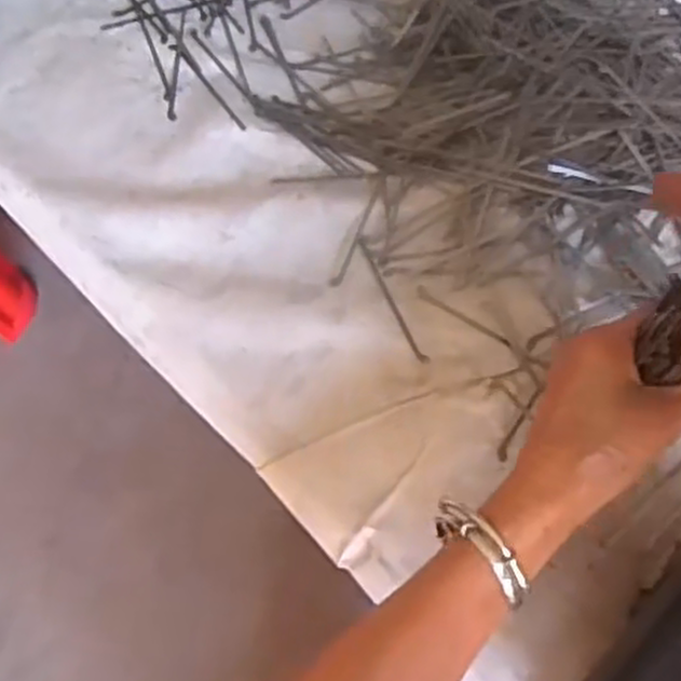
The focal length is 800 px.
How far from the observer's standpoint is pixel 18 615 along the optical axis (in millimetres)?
1076

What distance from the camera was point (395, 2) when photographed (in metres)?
0.658

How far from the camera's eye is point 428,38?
620 millimetres

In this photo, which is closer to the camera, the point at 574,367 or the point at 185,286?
the point at 574,367

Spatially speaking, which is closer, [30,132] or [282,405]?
[282,405]

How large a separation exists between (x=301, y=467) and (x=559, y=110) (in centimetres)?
31.9

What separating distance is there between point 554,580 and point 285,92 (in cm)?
39.6

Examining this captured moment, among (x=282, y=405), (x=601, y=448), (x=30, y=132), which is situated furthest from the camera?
(x=30, y=132)

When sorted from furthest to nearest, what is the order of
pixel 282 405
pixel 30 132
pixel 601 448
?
pixel 30 132 > pixel 282 405 > pixel 601 448

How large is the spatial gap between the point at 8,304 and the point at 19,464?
223mm

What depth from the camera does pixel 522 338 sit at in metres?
0.528

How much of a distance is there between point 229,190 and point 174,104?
93 mm

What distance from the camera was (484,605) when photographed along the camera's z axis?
39.5 cm

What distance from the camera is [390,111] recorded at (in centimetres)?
60.6

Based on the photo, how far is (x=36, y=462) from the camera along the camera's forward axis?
112.3cm

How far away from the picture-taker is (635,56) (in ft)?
1.999

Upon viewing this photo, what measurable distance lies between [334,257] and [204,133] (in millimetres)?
149

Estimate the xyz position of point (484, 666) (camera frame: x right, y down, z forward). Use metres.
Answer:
(0.079, 0.176, 0.473)

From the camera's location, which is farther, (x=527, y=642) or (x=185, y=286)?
(x=185, y=286)

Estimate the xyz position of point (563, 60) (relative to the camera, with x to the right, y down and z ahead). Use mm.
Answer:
(175, -219, 603)

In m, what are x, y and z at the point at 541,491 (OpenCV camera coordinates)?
(0.098, 0.071, 0.407)

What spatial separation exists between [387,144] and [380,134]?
0.037 feet

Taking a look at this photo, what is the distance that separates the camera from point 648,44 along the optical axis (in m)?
0.619
